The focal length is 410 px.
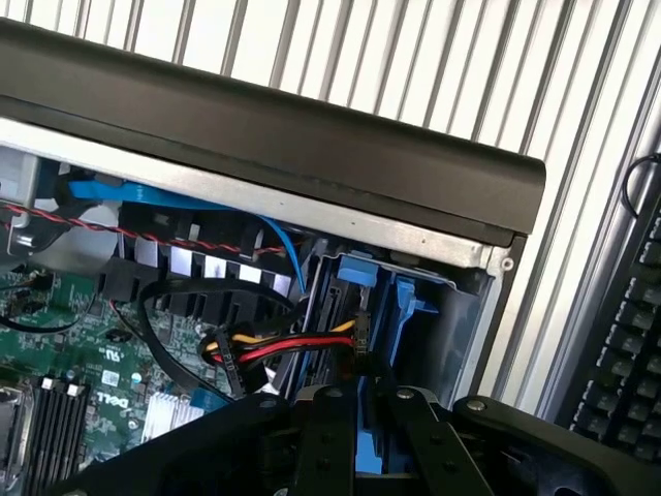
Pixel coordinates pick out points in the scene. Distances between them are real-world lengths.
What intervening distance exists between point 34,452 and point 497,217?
40.4 cm

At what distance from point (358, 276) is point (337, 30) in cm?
23.5

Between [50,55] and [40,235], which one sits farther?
[40,235]

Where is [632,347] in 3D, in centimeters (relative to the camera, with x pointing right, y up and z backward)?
(22.3, -7.0, -29.6)

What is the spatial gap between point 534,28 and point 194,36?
0.265 meters

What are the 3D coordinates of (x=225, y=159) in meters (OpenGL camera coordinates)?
(-0.040, 0.035, -0.155)

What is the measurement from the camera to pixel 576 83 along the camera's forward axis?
314 millimetres

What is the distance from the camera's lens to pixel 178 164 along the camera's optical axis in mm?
157

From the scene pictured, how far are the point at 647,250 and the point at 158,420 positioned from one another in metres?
0.398

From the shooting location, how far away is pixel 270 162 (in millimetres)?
153

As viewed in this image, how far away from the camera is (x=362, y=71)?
0.319 m

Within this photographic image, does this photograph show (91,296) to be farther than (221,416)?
Yes

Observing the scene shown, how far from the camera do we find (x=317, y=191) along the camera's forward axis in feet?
0.510

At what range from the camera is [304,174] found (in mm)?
153

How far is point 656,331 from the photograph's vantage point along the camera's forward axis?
11.77 inches

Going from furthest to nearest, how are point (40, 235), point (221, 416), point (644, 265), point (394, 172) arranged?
point (644, 265)
point (40, 235)
point (394, 172)
point (221, 416)

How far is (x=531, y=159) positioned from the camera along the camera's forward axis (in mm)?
158

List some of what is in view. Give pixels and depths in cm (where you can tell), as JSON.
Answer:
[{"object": "blue data cable", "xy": [288, 242]}, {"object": "keyboard", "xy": [631, 350], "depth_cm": 29.6}, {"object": "disk", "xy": [366, 453]}]
